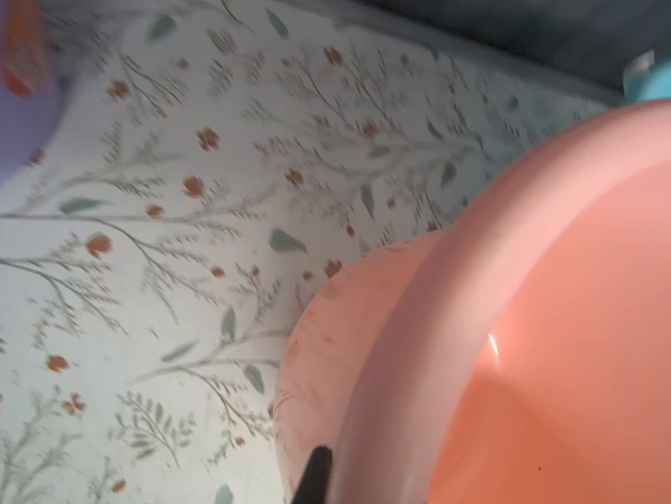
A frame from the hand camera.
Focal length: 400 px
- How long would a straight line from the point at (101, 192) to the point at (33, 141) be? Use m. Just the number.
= 0.048
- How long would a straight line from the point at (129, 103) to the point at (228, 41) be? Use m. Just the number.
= 0.097
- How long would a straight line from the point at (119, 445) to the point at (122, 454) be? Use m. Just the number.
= 0.005
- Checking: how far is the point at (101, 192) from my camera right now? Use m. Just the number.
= 0.293
